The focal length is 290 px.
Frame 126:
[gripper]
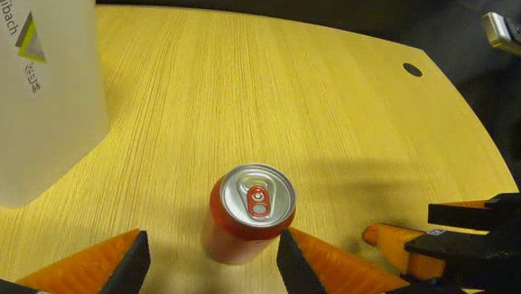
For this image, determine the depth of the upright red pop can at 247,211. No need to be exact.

174 mm

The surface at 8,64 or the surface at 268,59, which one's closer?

The surface at 8,64

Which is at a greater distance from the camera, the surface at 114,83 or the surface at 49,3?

The surface at 114,83

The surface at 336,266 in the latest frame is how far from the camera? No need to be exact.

115 mm

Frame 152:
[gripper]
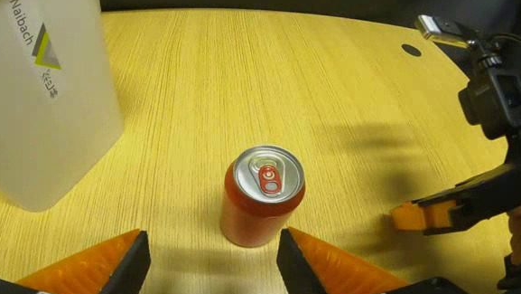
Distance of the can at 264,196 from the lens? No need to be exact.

189 mm

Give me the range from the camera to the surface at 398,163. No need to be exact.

357 mm

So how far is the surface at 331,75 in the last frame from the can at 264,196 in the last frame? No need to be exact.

339 mm

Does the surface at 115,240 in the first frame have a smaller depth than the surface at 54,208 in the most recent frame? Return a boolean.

True

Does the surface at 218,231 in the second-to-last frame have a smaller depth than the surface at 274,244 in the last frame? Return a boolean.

True

